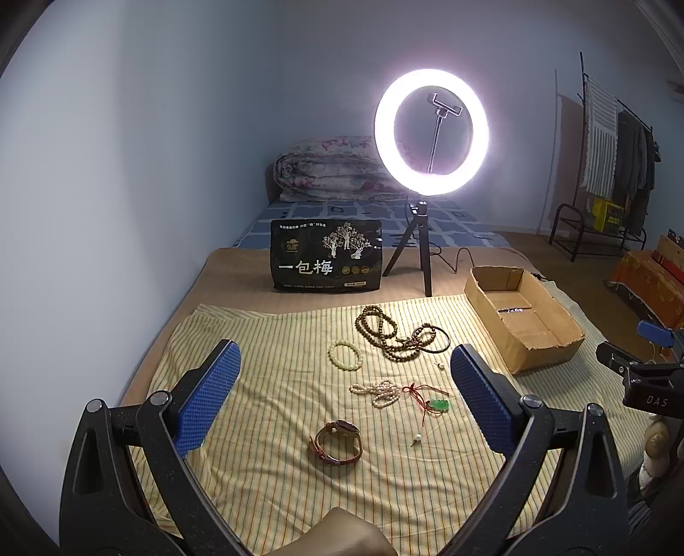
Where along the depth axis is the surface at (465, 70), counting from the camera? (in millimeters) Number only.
1277

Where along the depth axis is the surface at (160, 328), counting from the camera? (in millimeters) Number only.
431

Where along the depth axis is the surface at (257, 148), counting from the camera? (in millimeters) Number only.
1039

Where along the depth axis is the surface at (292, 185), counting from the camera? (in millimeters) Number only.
1212

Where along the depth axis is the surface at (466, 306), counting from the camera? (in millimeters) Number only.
508

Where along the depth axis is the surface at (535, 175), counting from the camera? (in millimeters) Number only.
1637

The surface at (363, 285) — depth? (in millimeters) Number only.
559

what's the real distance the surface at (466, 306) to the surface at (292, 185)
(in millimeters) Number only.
992

